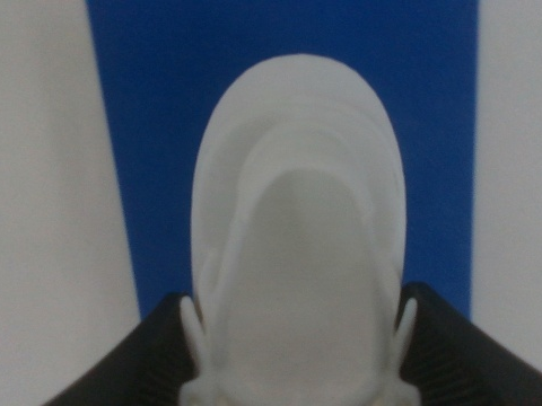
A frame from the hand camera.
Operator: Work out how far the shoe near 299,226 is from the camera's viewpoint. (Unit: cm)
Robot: About 14.2 centimeters
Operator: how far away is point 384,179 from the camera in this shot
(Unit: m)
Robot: About 0.155 meters
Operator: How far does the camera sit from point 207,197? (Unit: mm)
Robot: About 157 millimeters
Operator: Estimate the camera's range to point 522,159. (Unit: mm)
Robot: About 148 millimeters
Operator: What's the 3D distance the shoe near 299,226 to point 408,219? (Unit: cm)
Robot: About 3.9 centimeters
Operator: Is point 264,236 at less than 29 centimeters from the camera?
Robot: Yep
